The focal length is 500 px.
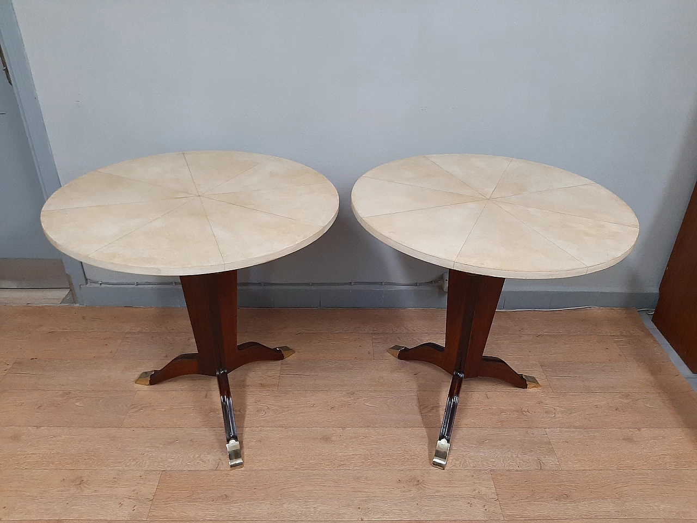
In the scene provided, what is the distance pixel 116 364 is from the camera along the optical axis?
1.90 meters

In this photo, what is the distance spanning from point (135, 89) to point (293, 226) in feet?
3.23

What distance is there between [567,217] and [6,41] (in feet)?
6.30

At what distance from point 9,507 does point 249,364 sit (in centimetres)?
82

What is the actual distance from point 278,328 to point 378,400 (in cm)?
57

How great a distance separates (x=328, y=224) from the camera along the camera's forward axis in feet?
4.32

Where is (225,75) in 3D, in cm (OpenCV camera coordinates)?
(-44, -67, 180)

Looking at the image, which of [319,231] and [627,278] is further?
[627,278]

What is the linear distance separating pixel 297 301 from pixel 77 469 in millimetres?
1031

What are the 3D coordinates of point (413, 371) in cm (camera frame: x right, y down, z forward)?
(25, 42, 189)

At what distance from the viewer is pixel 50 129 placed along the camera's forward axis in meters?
1.89

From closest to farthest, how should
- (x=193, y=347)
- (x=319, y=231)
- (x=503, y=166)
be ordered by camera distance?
1. (x=319, y=231)
2. (x=503, y=166)
3. (x=193, y=347)

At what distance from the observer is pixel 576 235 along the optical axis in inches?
50.3

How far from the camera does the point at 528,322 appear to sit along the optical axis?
2.16 m

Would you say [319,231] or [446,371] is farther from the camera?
[446,371]

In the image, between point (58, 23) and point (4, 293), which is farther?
point (4, 293)

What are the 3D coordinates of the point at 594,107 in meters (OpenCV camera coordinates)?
(0.92, -0.58, 1.87)

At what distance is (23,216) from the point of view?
7.33 ft

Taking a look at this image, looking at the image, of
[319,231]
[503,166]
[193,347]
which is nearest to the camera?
[319,231]

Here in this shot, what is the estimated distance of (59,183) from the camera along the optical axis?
6.51 feet

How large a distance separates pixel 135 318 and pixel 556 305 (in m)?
1.86

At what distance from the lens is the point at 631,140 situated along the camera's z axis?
1928 mm

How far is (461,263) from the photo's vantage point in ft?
3.82
